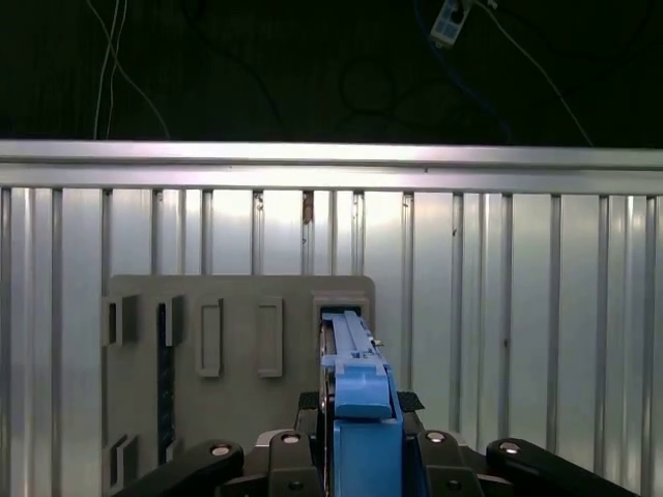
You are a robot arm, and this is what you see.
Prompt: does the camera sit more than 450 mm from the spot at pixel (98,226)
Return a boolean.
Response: False

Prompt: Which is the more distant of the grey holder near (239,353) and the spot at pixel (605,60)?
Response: The spot at pixel (605,60).

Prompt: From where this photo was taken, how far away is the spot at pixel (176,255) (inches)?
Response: 12.8 in.

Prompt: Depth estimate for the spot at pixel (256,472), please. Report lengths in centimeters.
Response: 10.2 cm.

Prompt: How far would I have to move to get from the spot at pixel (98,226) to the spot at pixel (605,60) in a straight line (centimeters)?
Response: 136.2 cm.

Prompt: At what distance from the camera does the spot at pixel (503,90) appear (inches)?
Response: 44.9 in.

